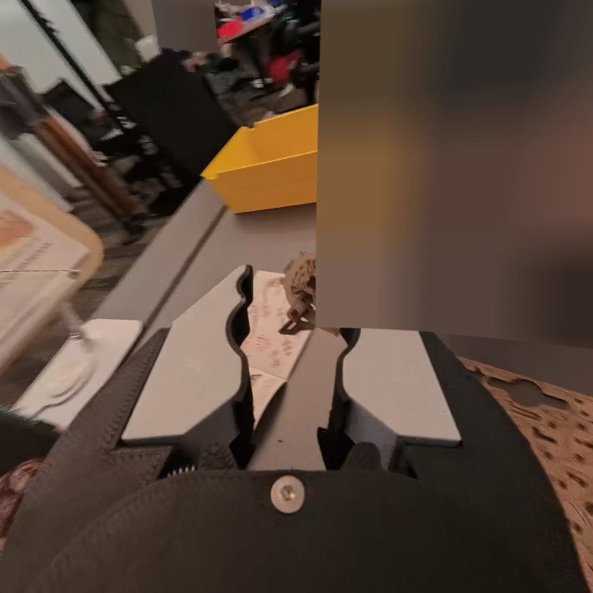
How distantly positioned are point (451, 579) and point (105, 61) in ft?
21.69

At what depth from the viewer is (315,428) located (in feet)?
0.96

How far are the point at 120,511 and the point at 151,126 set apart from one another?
1.07m

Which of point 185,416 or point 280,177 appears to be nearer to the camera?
point 185,416

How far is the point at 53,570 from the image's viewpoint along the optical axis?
0.142ft

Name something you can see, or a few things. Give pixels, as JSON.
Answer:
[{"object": "open instruction booklet", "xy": [273, 339]}]

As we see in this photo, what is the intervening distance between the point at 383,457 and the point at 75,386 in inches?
20.75

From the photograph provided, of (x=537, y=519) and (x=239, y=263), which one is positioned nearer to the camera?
(x=537, y=519)

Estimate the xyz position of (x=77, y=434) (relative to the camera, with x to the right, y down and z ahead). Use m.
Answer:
(-0.048, 0.030, 0.064)

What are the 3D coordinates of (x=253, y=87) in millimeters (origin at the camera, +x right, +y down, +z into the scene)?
(-641, -3126, 4260)

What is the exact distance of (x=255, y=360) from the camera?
1.205 ft

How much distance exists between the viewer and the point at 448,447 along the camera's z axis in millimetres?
62

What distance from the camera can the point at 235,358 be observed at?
8.2 centimetres

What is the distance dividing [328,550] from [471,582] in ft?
0.07

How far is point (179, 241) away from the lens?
64.6cm

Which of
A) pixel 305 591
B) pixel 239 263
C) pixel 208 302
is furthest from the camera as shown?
pixel 239 263

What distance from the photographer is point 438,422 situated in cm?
6.6

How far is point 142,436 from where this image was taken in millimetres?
64
